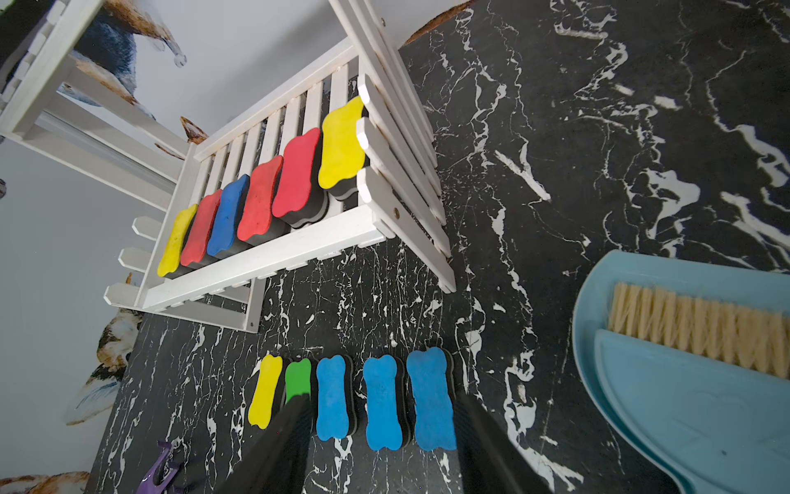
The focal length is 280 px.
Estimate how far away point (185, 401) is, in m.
0.421
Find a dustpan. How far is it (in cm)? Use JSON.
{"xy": [670, 397], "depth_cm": 16.7}
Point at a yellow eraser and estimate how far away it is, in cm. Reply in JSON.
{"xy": [344, 155], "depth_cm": 18.8}
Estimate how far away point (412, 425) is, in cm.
24.8
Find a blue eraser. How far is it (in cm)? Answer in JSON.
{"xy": [426, 364], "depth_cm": 24.2}
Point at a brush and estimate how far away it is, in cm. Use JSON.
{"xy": [673, 325], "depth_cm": 18.0}
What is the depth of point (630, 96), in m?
0.253
